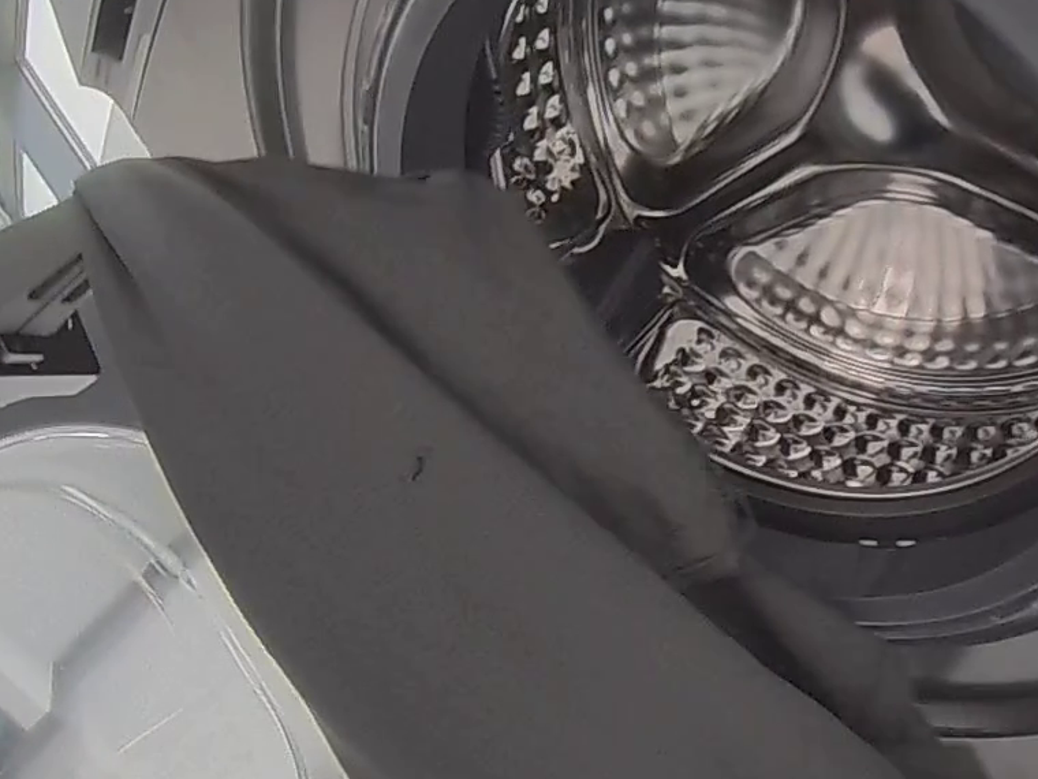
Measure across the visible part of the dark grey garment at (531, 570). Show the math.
Physical size ≈ 14.0 cm
Endpoints: (330, 740), (690, 437)
Apparent size = √((690 - 330)² + (740 - 437)²) = 471 px
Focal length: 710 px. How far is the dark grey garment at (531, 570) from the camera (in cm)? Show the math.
Depth = focal length × physical size / apparent size = 710 × 14.0 / 471 = 21.1 cm
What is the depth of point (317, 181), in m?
0.18
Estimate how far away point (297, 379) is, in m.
0.17
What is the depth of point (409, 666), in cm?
19.1
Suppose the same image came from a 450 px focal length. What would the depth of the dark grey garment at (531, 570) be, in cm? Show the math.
Depth = focal length × physical size / apparent size = 450 × 14.0 / 471 = 13.4 cm
